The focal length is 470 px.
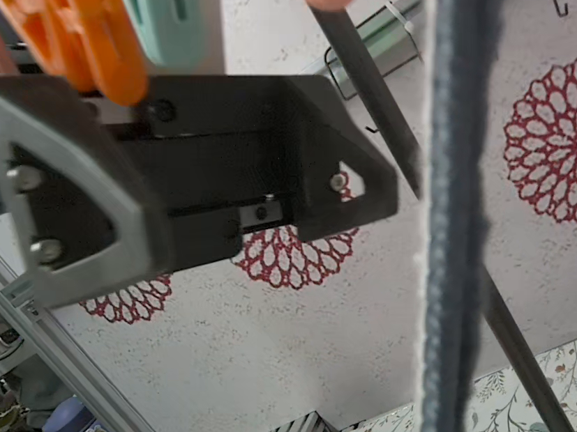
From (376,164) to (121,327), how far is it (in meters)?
0.696

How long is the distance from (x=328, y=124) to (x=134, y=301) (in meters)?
0.642

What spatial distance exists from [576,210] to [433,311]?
20.73 inches

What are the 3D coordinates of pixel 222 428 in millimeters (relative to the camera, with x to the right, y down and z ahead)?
(-99, 325, 800)

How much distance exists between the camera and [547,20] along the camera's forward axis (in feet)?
1.450

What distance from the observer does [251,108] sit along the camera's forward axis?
0.197 meters

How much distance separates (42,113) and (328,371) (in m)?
0.605

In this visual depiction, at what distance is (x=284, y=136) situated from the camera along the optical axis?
0.208 metres

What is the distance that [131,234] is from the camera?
11.7 cm

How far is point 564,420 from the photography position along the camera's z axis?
0.892 feet

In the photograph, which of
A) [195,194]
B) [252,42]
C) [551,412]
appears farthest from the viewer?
[252,42]

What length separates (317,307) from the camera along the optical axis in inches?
25.89

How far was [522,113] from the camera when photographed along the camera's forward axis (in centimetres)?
47.7

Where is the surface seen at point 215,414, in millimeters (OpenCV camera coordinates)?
(-110, 301, 796)

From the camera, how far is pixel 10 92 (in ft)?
0.493

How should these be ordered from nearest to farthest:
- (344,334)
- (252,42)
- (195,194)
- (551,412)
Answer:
(195,194) → (551,412) → (252,42) → (344,334)

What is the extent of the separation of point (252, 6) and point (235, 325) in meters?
0.394

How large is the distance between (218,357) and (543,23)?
2.000 feet

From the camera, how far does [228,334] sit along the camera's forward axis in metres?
0.732

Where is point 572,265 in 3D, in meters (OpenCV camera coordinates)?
(0.341, 0.053, 0.498)

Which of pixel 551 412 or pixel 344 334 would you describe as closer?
pixel 551 412

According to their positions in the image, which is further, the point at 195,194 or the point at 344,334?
the point at 344,334
